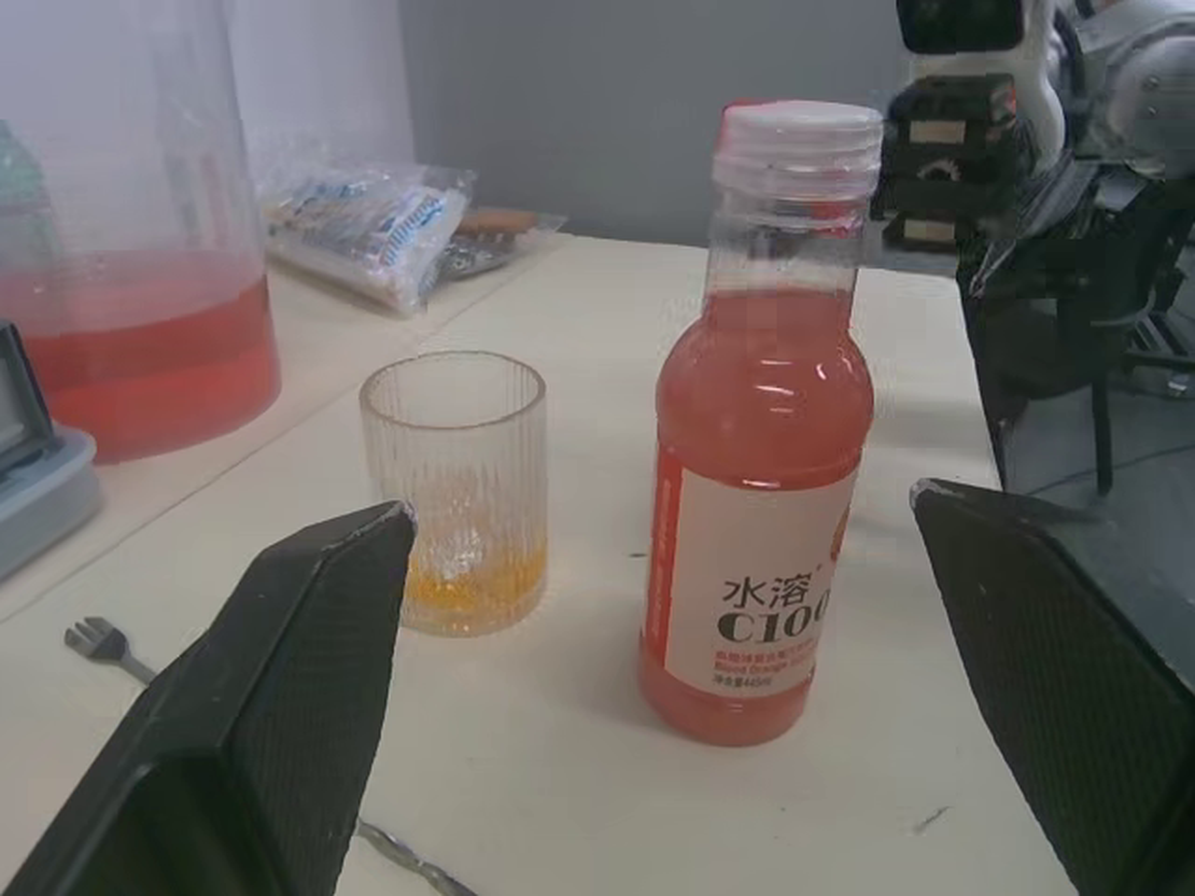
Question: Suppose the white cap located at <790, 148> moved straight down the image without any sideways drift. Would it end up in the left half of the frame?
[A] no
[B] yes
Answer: [A]

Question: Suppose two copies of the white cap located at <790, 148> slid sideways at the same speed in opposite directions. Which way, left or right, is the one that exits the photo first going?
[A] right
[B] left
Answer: [A]

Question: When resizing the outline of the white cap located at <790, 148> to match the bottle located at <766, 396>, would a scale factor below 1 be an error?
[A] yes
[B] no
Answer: [A]

